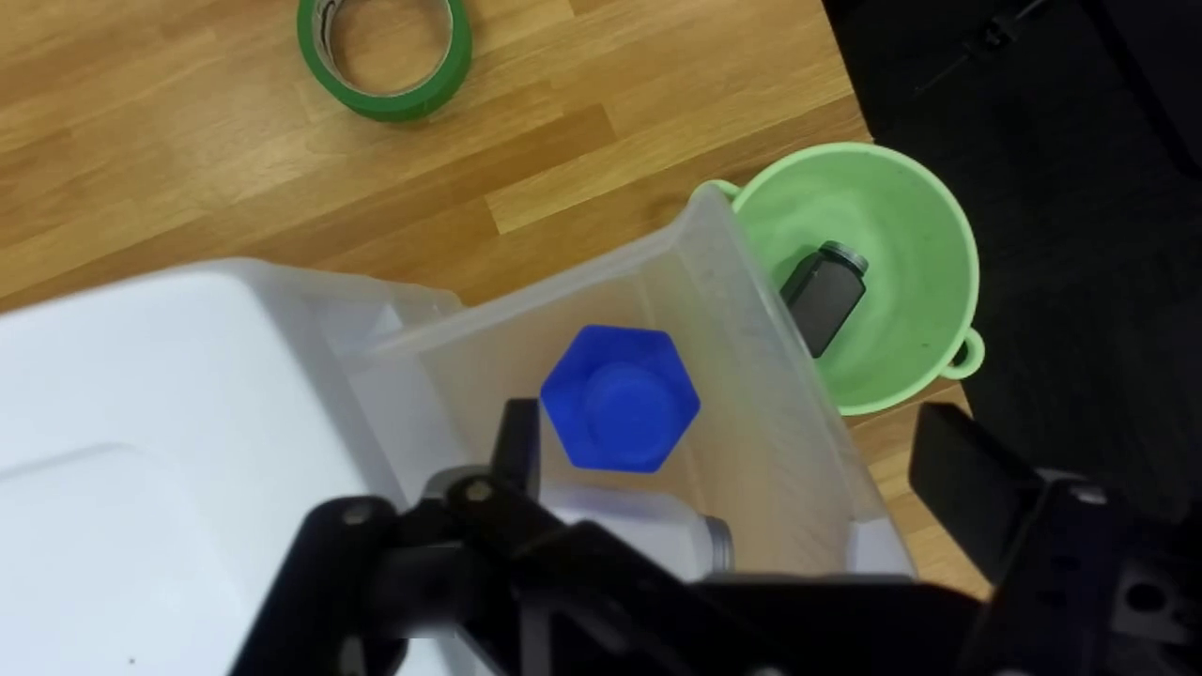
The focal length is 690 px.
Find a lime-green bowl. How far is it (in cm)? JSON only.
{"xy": [849, 193], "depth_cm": 44.6}
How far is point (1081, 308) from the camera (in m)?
1.276
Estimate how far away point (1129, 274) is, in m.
1.277
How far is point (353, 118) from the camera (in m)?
0.437
